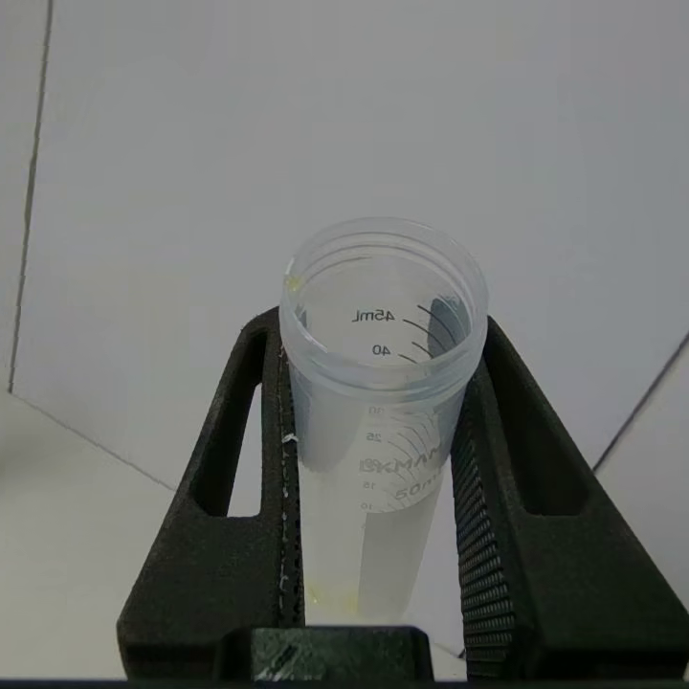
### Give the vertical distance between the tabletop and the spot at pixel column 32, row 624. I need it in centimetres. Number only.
0.0

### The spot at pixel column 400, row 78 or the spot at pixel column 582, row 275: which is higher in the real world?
spot at pixel column 400, row 78

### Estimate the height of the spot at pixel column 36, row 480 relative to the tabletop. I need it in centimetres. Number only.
0.0

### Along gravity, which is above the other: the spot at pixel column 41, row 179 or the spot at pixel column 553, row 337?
spot at pixel column 553, row 337

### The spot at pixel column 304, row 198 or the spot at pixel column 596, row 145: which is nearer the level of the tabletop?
spot at pixel column 304, row 198

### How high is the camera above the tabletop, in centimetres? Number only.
34.5

